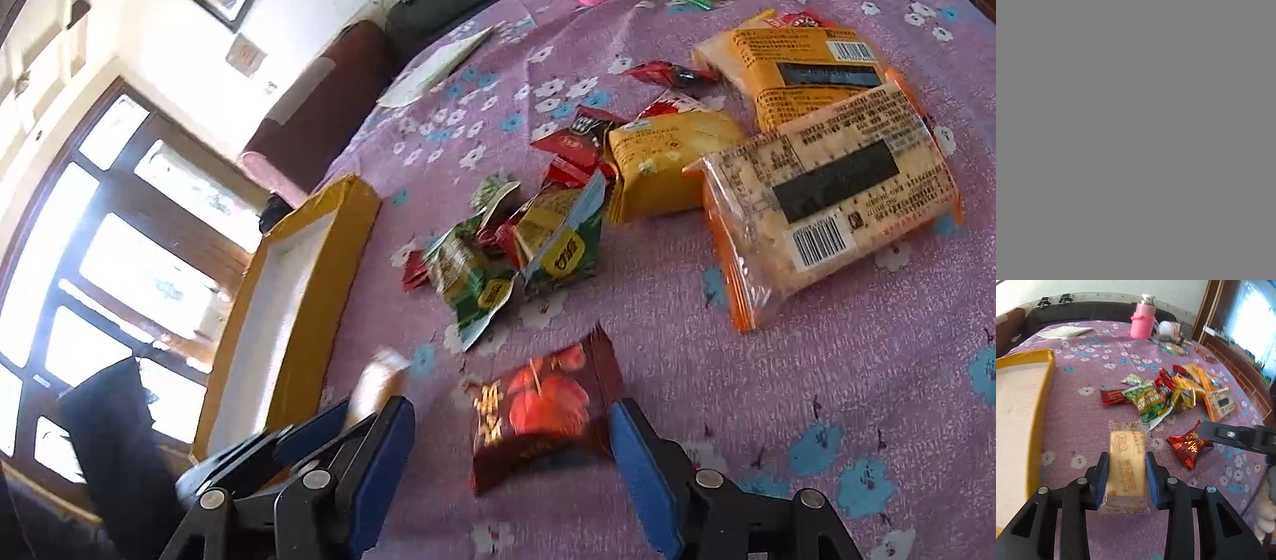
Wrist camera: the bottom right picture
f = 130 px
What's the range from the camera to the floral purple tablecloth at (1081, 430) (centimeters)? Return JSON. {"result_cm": 16.2}
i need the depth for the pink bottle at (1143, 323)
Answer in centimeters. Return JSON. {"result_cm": 38.0}
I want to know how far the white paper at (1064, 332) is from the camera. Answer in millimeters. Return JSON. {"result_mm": 391}
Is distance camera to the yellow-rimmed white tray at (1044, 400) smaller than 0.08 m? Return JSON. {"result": false}
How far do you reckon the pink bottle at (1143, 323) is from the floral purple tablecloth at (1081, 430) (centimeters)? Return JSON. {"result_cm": 43.0}
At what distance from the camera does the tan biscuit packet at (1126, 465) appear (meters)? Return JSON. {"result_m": 0.109}
